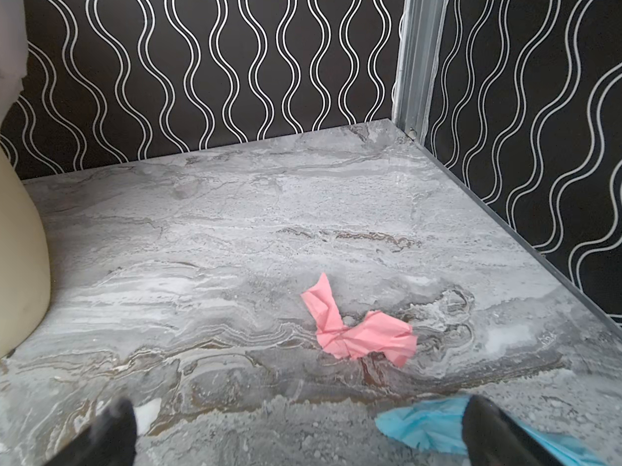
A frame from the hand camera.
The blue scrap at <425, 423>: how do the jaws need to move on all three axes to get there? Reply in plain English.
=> 6.2 centimeters to the right, 6.4 centimeters down and 4.2 centimeters forward from the fingertips.
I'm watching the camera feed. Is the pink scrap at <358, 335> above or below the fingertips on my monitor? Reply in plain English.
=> The pink scrap at <358, 335> appears above the fingertips in the image.
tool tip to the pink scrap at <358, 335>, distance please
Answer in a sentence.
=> The fingertips are 11.3 centimeters from the pink scrap at <358, 335>.
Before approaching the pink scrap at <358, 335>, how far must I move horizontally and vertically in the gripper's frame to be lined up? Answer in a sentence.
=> To center the pink scrap at <358, 335> on the tool axis, the gripper moves 3.6 centimeters to the right and 5.7 centimeters down.
